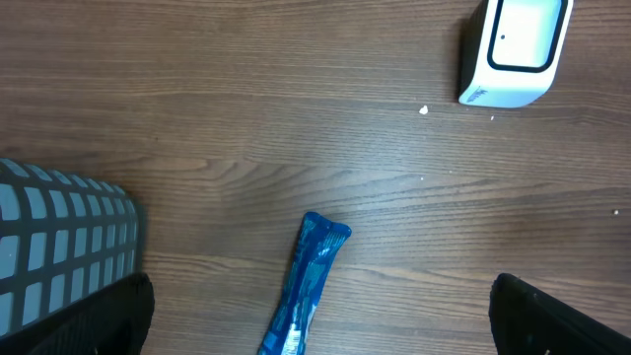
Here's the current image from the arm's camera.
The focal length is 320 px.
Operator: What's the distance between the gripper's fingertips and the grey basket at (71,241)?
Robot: 10.0 inches
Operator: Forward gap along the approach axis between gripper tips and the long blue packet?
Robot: 9.4 inches
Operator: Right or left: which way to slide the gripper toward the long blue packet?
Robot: right
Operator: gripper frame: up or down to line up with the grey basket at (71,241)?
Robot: down
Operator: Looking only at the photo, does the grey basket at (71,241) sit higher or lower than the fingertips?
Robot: higher
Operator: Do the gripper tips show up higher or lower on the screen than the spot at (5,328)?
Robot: higher
